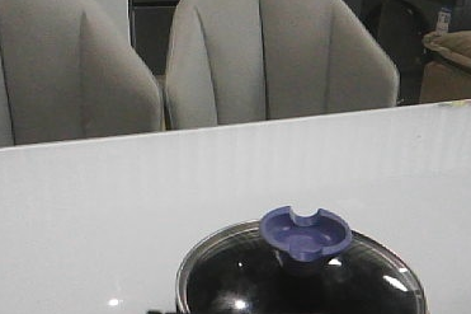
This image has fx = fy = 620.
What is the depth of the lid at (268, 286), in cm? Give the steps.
Real span ≈ 17.0 cm
Endpoints: (176, 284), (423, 291)
Span in pixels = √((423 − 176)² + (291 − 284)²) = 247 px
Distance = focal length × real span / span in pixels = 620 × 17.0 / 247 = 42.7 cm
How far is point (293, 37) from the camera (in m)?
1.269
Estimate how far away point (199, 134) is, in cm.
93.3
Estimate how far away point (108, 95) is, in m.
1.109
